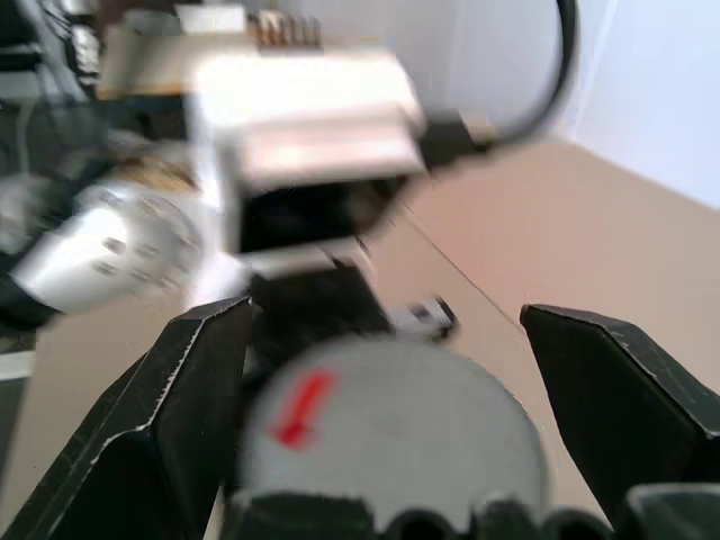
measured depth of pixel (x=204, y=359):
73 mm.
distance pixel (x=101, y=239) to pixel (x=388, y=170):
138 mm.
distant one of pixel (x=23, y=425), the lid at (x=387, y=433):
Pixel (x=23, y=425).
